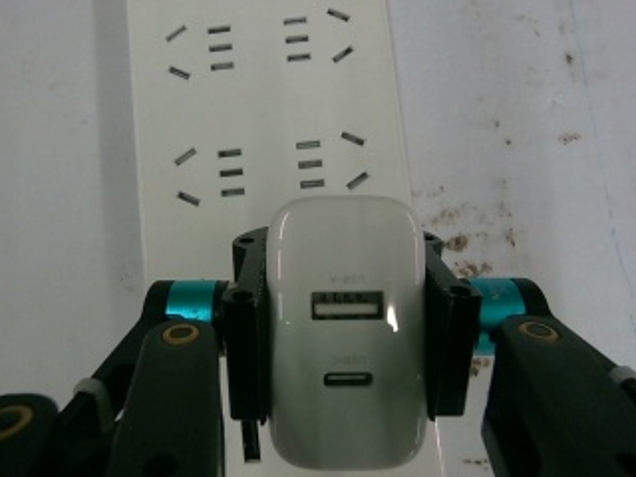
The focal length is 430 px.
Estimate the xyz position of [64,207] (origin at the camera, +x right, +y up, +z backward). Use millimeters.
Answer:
(-98, 12, -160)

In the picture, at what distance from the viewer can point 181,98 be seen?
137 millimetres

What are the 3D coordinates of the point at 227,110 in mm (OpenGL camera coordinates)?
(-29, 41, -137)

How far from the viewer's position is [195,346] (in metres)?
0.066

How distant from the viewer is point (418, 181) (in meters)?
0.166

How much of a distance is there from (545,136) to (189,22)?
136mm

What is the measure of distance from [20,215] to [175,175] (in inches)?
2.96

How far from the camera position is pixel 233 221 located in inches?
5.26

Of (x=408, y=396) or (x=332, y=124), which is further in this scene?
(x=332, y=124)

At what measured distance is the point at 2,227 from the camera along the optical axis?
0.158 meters

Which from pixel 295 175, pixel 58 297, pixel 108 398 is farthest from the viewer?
pixel 58 297

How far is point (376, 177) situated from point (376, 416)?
7.5 centimetres

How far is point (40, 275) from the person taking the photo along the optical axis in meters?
0.157

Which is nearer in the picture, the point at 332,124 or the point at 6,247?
the point at 332,124

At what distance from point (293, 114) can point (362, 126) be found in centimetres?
2.2

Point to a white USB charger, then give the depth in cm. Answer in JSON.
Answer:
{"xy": [344, 332], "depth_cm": 8.3}

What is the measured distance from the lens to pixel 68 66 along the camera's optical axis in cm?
16.5

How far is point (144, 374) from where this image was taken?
0.194ft
